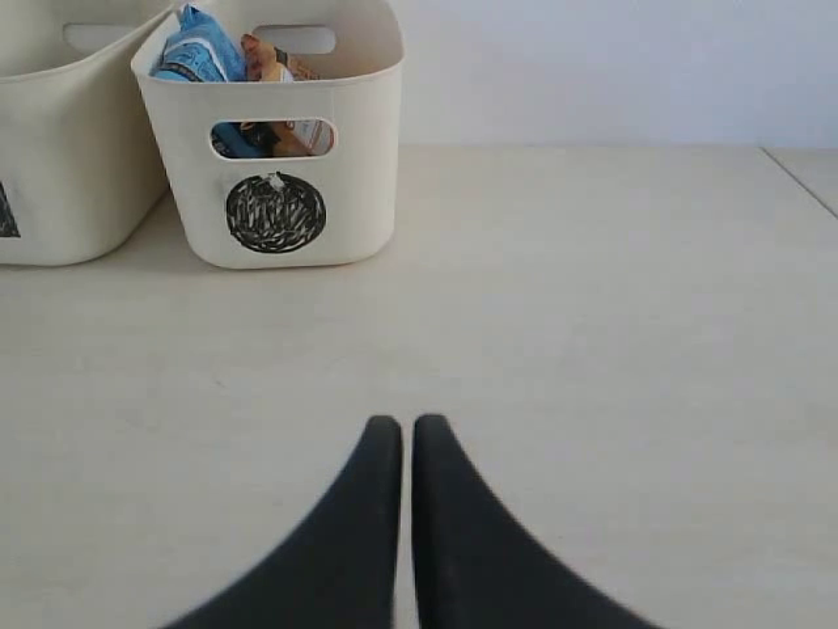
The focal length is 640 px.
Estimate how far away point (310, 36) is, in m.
0.602
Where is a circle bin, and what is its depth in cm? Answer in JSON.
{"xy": [327, 209], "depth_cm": 45.0}
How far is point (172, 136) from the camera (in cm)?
41.3
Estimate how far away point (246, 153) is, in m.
0.468
